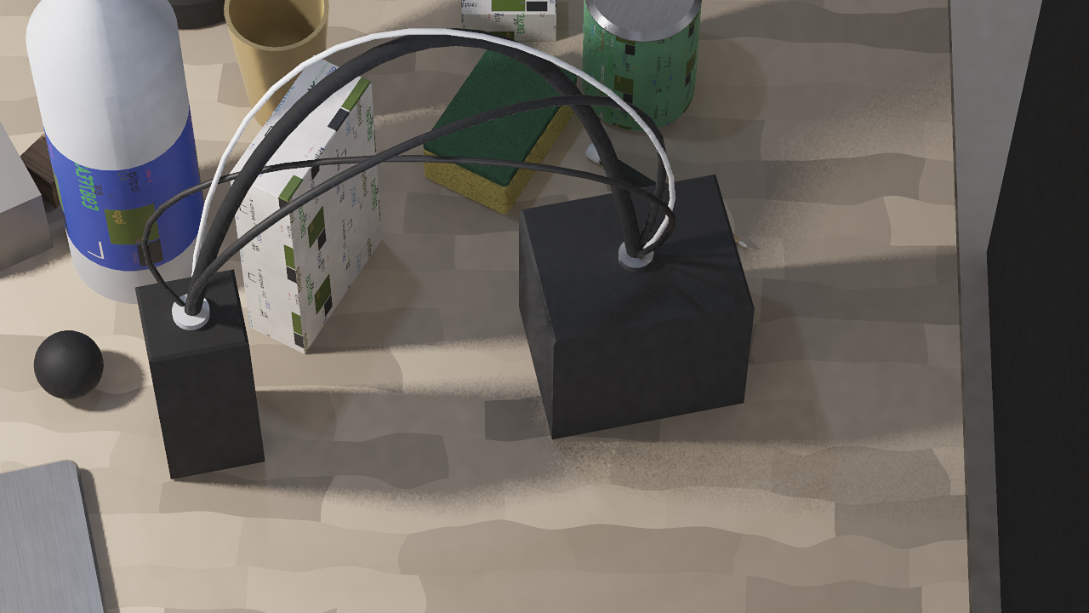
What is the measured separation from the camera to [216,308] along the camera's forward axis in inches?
79.11

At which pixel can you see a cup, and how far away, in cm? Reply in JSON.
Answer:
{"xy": [274, 43], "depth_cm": 223.8}

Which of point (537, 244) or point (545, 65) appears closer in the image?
point (545, 65)

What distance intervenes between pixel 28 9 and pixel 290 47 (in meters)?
0.238

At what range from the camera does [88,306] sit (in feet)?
7.155

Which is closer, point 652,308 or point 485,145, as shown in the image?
point 652,308

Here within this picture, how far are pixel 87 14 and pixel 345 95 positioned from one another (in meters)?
0.173

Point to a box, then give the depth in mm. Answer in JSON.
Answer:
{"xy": [512, 18], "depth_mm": 2263}

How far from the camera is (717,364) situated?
82.53 inches

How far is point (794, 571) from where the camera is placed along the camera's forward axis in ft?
6.855

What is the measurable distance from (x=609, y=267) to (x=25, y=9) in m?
0.484

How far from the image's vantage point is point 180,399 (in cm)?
203.6

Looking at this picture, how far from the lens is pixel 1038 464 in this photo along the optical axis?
8.874ft

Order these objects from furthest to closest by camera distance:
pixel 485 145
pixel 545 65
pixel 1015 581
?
1. pixel 1015 581
2. pixel 485 145
3. pixel 545 65

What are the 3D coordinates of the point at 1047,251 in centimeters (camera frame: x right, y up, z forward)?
(39.0, 4.3, 268.6)

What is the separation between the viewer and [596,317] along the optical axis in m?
2.041

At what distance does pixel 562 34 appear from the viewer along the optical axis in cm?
228.9

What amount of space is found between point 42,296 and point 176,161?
167mm

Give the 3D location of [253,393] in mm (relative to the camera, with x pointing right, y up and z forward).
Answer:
(-172, -52, 2049)
